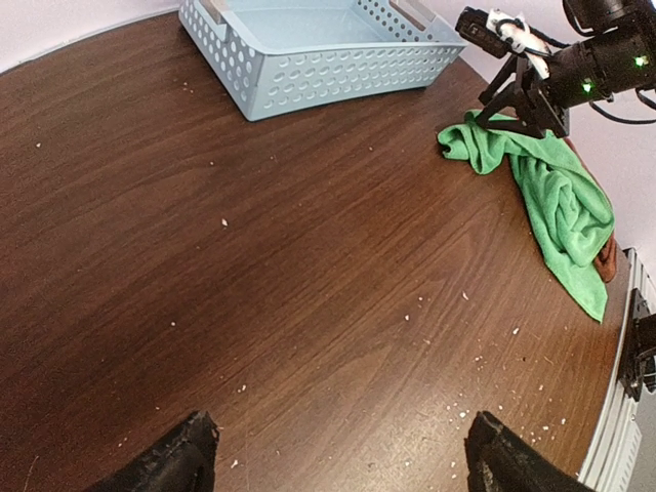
Which is the more faraway one, the point at 129,337 or the point at 166,90?
=> The point at 166,90
Out of the point at 418,466 and the point at 378,27, which one is the farther away?
=> The point at 378,27
What is the true 3D distance from the point at 166,90 to the point at 378,27 in cm?
=> 32.1 centimeters
What is the depth value of the point at 576,278 in cm?
=> 35.8 centimeters
